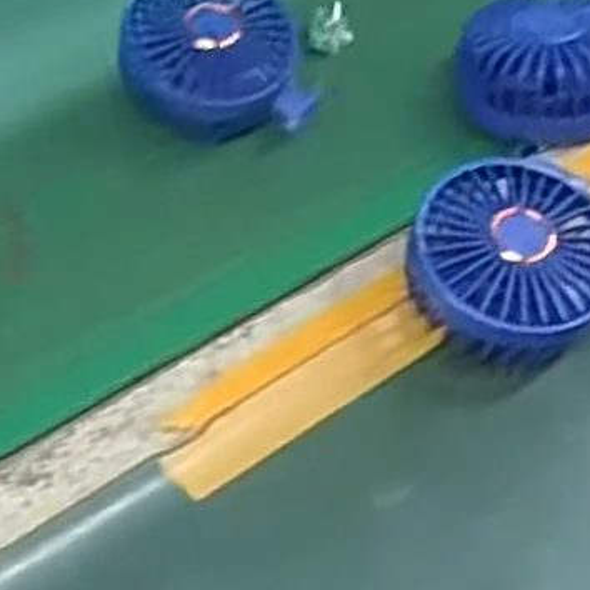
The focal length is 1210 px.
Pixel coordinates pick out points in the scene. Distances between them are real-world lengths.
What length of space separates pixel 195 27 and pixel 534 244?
19.9 cm

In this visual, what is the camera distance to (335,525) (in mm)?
493

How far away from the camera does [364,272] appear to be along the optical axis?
1.803 feet

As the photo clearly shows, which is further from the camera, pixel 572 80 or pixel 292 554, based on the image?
pixel 572 80

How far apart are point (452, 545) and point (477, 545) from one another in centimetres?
1.0

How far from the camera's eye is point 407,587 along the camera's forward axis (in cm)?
48.6

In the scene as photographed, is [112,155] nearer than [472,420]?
No

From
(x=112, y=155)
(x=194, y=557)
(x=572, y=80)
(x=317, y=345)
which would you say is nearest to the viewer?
(x=194, y=557)

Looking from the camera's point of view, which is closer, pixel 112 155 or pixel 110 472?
pixel 110 472

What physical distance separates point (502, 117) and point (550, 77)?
2.9 centimetres

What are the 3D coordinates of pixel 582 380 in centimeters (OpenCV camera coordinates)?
(12.3, 3.7, 53.1)

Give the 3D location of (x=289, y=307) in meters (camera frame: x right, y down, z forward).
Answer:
(-0.003, 0.006, 0.545)

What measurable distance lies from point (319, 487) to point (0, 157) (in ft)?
1.312

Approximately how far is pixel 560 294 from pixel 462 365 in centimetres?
5.3

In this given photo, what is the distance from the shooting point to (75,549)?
1.541ft

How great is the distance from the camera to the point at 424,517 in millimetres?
499

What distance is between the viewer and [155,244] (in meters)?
0.798

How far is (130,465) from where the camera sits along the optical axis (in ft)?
1.629

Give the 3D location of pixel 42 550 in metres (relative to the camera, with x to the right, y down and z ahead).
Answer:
(-0.099, 0.100, 0.468)

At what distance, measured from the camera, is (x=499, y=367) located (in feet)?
1.755

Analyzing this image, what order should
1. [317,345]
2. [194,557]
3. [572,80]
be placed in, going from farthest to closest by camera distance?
[572,80], [317,345], [194,557]

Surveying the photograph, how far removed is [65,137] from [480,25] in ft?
1.007

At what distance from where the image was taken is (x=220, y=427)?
507mm
